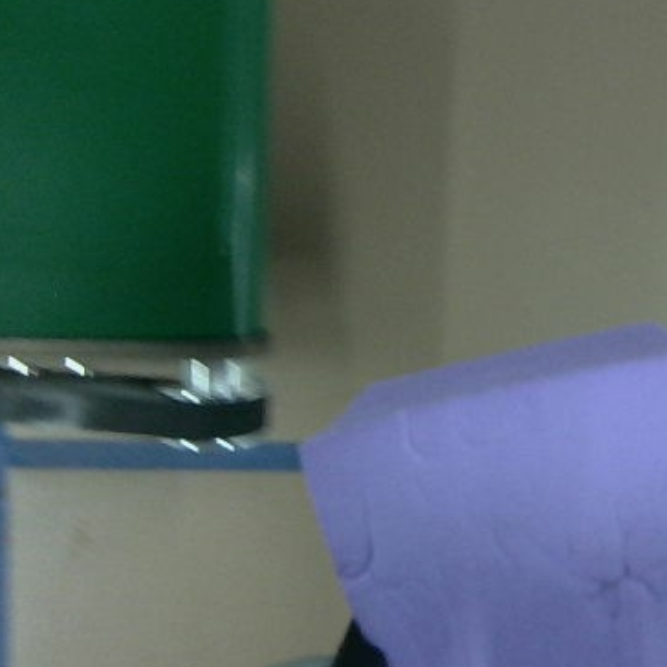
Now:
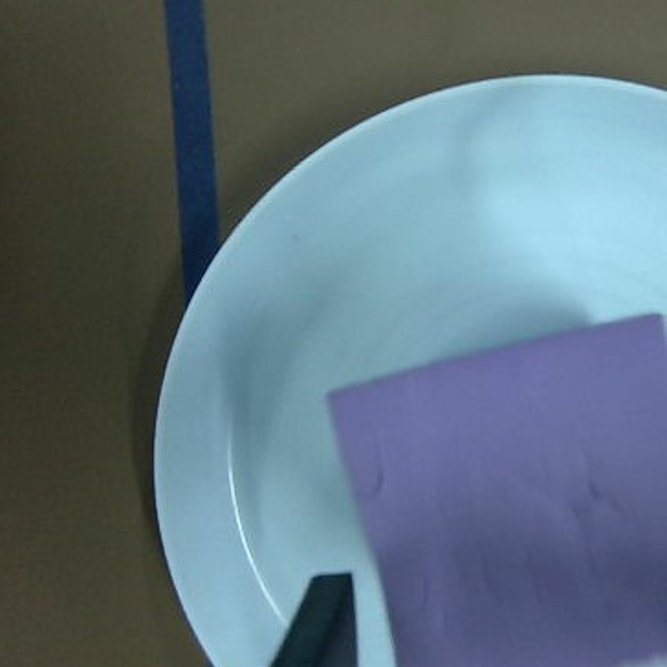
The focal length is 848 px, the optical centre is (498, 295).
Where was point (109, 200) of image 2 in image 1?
hidden
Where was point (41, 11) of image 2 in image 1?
hidden
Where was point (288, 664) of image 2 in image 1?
on the gripper
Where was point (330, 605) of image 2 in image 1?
on the gripper
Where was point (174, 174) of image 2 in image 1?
hidden
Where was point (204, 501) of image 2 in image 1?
out of view
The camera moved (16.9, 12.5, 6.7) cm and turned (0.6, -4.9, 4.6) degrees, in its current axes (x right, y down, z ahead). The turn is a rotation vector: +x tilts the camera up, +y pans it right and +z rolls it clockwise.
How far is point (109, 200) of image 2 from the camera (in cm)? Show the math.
In image 1: hidden, so can't triangulate
Estimated depth ~ 22.7 cm
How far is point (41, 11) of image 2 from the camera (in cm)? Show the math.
In image 1: hidden, so can't triangulate
Estimated depth ~ 22.0 cm
